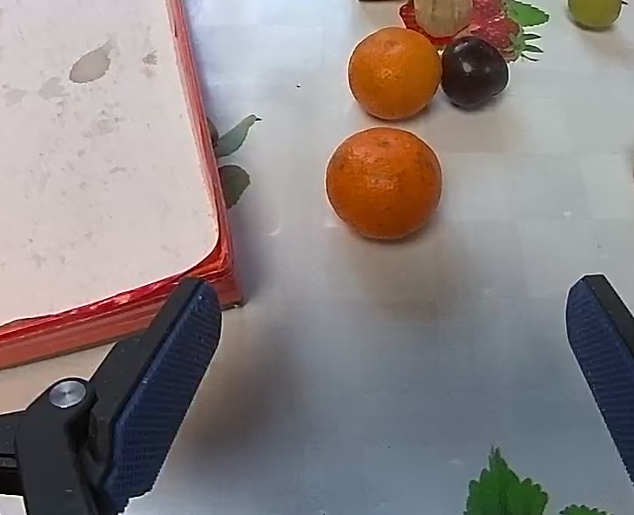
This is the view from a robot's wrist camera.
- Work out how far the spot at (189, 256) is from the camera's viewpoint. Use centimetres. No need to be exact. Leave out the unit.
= 18
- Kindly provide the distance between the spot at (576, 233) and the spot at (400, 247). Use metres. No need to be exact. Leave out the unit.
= 0.07
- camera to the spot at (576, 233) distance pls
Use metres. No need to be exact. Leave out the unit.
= 0.18
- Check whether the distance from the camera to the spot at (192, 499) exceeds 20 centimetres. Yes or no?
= No
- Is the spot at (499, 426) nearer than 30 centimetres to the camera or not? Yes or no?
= Yes
